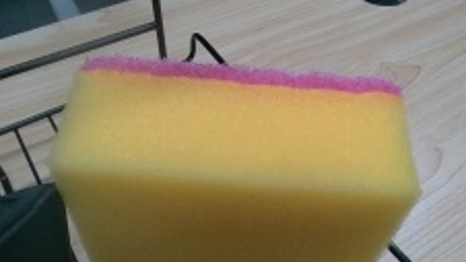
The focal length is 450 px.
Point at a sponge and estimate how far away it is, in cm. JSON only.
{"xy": [236, 172], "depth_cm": 8.3}
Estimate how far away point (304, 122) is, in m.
0.09
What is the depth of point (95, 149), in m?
0.09
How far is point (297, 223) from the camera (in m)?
0.09
